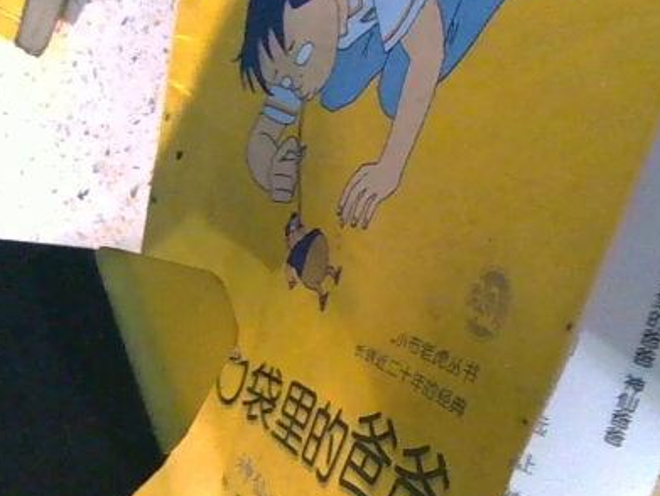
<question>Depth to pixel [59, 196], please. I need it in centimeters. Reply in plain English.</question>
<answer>It's 23.0 centimeters away.</answer>
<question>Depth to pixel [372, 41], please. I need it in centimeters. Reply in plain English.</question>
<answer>It's 12.9 centimeters away.</answer>
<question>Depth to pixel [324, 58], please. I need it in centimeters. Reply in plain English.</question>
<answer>It's 14.0 centimeters away.</answer>
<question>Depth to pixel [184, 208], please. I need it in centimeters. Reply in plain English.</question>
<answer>It's 17.5 centimeters away.</answer>
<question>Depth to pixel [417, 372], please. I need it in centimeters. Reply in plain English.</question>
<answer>It's 10.4 centimeters away.</answer>
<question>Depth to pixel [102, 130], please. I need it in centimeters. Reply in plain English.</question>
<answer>It's 21.5 centimeters away.</answer>
